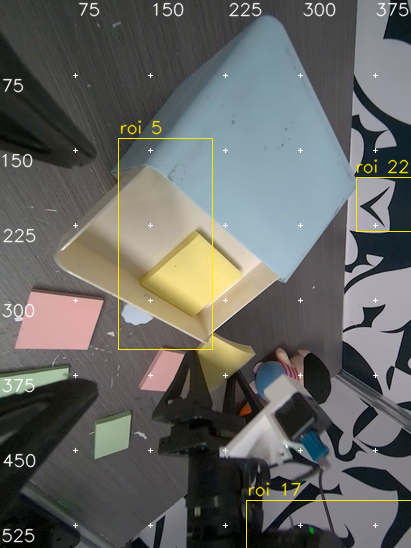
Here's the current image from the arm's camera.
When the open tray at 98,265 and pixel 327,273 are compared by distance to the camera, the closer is the open tray at 98,265.
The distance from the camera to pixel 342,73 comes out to 385 mm.
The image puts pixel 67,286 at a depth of 302 mm.
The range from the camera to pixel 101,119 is 257 mm.
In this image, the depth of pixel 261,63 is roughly 151 mm.
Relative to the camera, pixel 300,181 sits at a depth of 200 mm.
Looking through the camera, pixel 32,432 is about 69 mm away.
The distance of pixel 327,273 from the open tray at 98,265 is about 519 mm.
